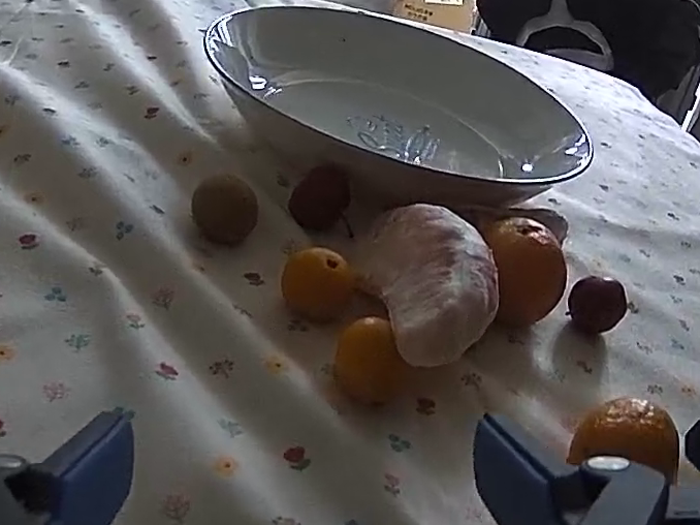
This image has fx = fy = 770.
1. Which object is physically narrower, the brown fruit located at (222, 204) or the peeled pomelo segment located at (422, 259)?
The brown fruit.
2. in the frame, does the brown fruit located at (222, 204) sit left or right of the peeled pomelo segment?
Left.
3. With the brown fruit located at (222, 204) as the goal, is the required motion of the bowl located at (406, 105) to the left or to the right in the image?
Left.
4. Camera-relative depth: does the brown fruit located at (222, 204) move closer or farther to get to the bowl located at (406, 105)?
Farther.
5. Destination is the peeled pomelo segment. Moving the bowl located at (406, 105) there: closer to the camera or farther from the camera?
Closer.
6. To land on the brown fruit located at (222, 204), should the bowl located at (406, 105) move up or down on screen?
Down.
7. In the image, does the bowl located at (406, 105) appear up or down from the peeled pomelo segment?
Up.
